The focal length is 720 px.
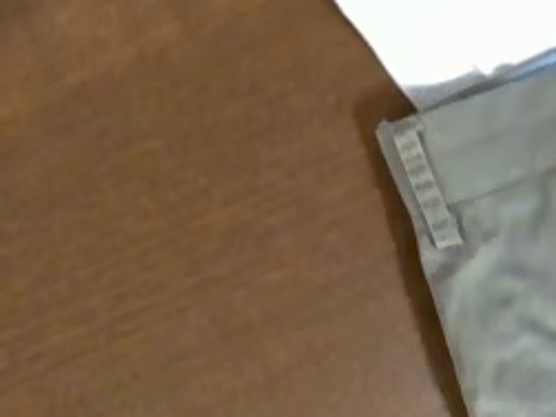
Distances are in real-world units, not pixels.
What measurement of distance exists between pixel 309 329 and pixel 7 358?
12.4 centimetres

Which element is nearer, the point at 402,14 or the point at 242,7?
the point at 402,14

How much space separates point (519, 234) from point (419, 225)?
0.125 feet

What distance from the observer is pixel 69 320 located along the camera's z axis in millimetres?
298

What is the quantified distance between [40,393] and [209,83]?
0.146 m

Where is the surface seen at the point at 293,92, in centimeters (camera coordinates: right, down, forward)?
(0.7, -4.9, 30.2)

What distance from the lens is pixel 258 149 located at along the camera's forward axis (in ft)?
0.988

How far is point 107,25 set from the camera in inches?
12.00

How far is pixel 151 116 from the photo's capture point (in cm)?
30.3

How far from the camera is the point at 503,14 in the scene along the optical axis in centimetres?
27.3

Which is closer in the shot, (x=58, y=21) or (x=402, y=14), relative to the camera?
(x=402, y=14)

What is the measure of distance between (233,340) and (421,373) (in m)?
0.078

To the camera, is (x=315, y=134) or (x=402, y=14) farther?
(x=315, y=134)

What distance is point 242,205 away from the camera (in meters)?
0.300

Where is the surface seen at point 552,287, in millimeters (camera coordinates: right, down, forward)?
(106, 30, 274)

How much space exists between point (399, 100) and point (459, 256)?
70 millimetres

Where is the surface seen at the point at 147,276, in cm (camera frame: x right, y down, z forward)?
(-5.4, 2.8, 29.9)

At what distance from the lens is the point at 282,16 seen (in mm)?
304

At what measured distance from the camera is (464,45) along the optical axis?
28.1 cm

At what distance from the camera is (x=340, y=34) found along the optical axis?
30.4cm

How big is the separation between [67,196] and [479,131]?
0.170 meters
